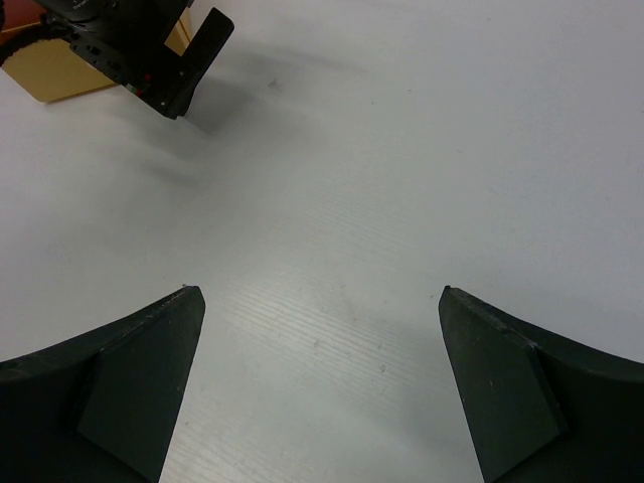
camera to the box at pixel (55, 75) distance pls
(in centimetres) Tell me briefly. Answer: Estimated at 42.1 cm.
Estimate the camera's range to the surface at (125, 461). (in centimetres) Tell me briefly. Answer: Maybe 9.2 cm.
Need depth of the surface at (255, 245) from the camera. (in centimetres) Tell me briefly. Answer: Roughly 34.5 cm from the viewpoint.
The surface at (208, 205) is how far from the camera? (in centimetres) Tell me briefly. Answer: Somewhere near 36.7 cm.
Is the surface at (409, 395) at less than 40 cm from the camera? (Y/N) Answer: Y.
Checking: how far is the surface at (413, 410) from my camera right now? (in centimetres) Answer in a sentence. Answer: Its depth is about 27.8 cm.
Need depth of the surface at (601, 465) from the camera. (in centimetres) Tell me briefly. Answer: Close to 6.5 cm.
